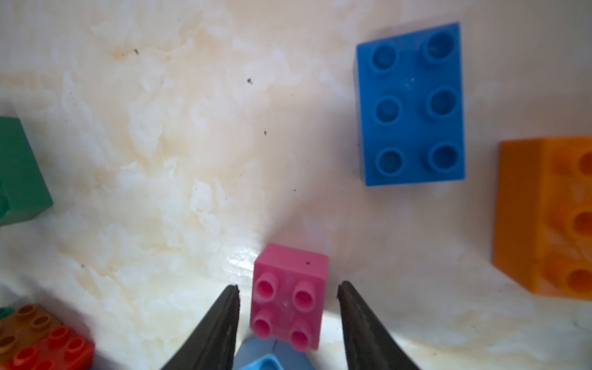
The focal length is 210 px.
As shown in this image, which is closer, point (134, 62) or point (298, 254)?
point (298, 254)

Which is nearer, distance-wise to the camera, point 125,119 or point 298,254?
point 298,254

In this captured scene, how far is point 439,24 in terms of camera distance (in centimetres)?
8.6

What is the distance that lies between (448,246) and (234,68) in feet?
0.422

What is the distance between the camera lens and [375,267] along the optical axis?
98mm

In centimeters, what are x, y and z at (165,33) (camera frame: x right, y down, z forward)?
(-7.0, -7.6, 11.7)

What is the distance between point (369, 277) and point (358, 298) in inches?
0.82

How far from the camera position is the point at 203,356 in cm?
6.0

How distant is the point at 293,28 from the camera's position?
0.100m

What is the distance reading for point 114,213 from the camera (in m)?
0.135

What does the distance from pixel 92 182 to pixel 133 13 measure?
0.103 m

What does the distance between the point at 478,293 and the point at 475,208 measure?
0.113 ft

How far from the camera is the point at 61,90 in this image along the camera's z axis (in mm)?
139

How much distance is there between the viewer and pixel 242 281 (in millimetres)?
116

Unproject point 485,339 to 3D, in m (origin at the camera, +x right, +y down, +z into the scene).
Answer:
(0.084, 0.064, 0.089)

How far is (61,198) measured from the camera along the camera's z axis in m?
0.146

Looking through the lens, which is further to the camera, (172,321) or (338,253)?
(172,321)

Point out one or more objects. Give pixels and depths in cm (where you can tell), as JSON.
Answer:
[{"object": "blue six-stud brick", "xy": [410, 106], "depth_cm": 7.3}, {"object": "orange brick", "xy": [544, 217]}, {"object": "pink square brick", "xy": [290, 298], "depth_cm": 8.9}]
